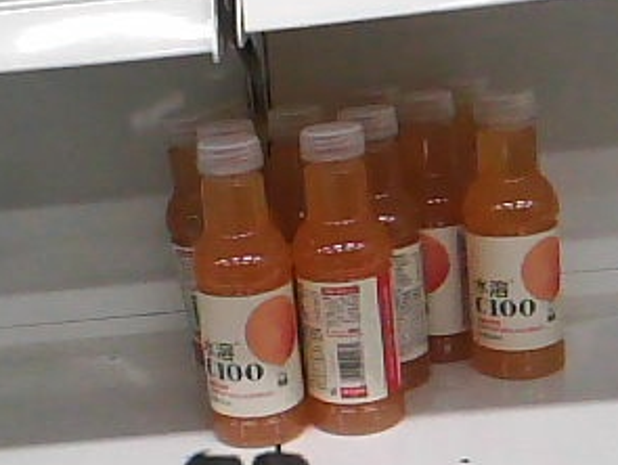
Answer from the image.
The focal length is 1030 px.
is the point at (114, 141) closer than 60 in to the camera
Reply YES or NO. YES
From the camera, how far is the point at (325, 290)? About 634 mm
